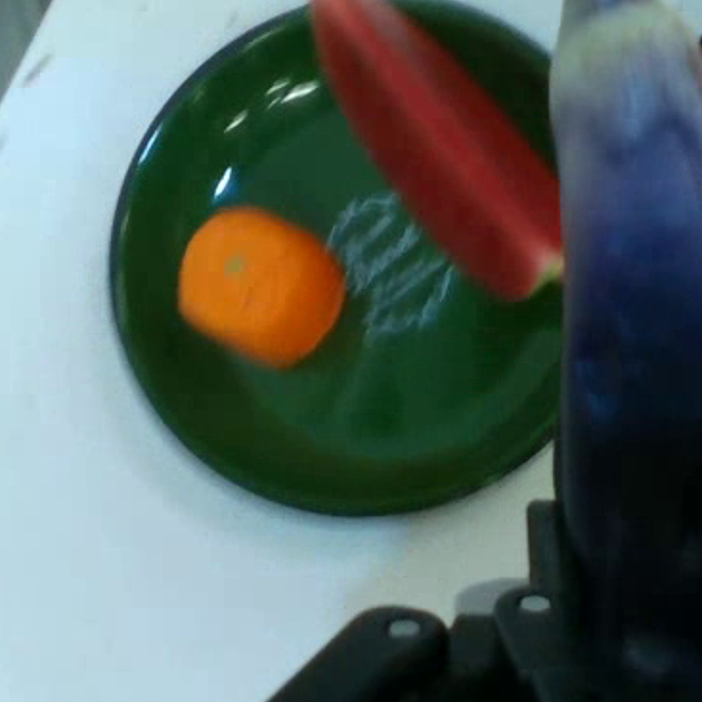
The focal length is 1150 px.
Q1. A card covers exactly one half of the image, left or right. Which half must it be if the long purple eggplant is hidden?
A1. Right.

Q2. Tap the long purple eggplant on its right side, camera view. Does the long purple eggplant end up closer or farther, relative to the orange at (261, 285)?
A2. Closer.

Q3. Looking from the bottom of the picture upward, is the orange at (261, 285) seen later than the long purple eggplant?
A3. Yes.

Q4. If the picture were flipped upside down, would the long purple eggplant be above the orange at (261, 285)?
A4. Yes.

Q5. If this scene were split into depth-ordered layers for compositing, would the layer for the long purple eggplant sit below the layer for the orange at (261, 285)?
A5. No.

